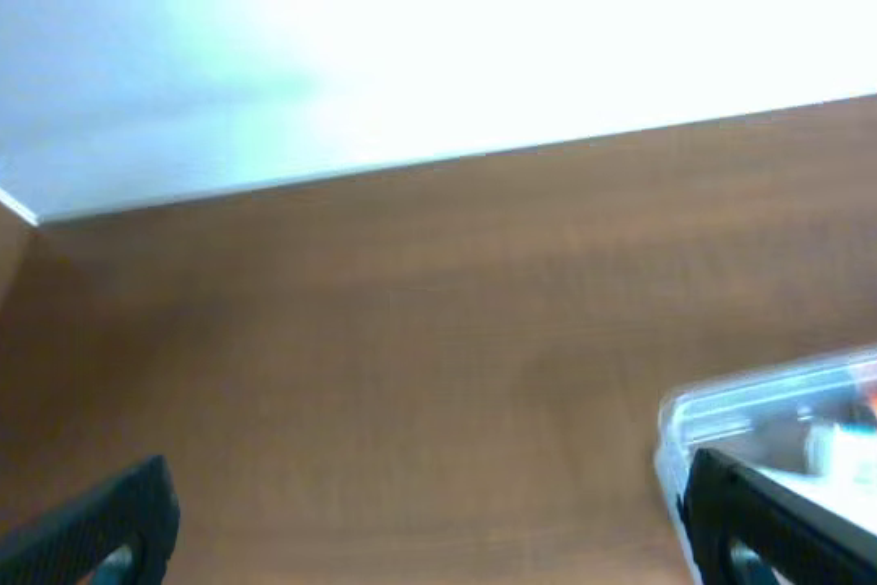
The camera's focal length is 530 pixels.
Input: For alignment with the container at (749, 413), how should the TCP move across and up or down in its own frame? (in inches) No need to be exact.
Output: right by 9, down by 7
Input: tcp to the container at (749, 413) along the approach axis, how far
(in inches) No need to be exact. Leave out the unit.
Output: 10
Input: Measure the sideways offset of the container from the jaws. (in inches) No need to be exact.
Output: right by 9
